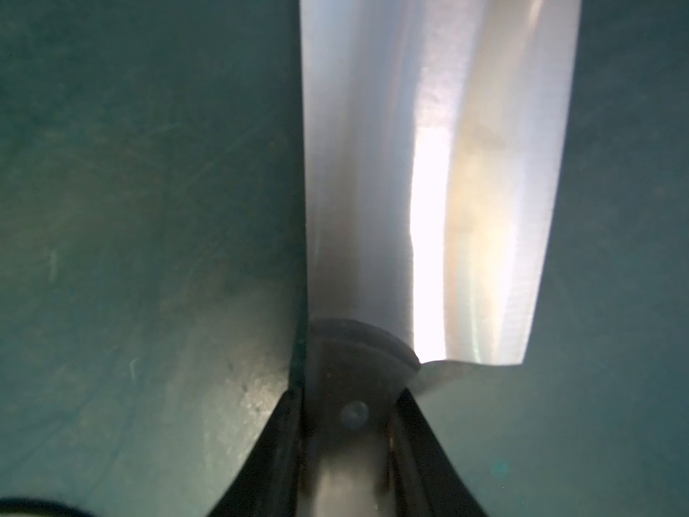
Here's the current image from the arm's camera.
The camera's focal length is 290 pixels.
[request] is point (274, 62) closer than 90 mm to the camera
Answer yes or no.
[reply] yes
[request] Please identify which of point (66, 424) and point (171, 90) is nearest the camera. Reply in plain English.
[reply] Comparing point (66, 424) with point (171, 90), the nearer to the camera is point (171, 90).
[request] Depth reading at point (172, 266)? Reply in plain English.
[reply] From where the picture was taken, point (172, 266) is about 81 mm away.
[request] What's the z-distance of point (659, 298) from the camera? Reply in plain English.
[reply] From the viewpoint of this photo, point (659, 298) is 90 mm away.
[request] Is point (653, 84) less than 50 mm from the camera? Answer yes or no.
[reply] no
